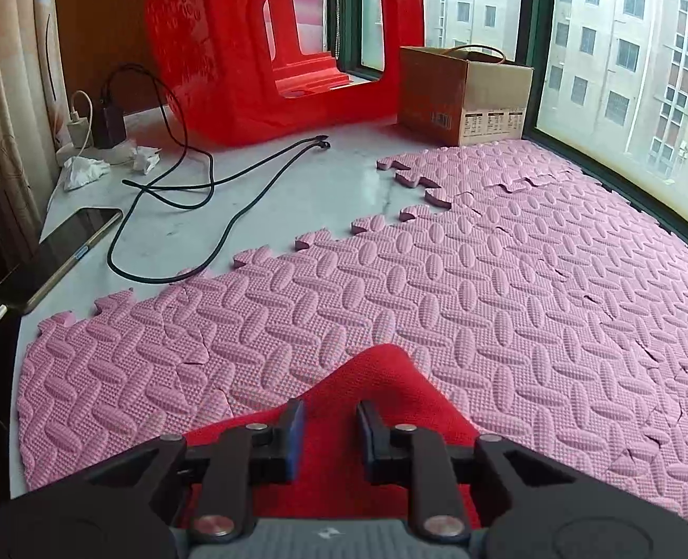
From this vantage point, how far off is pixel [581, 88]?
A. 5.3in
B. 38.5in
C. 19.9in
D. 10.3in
C.

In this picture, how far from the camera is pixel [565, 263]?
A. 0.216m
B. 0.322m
B.

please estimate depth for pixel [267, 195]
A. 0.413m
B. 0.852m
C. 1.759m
A.

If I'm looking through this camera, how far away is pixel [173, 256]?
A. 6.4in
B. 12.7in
B.

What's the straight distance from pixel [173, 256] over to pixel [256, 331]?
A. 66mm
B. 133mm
B.

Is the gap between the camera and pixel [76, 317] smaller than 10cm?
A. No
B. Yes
A.

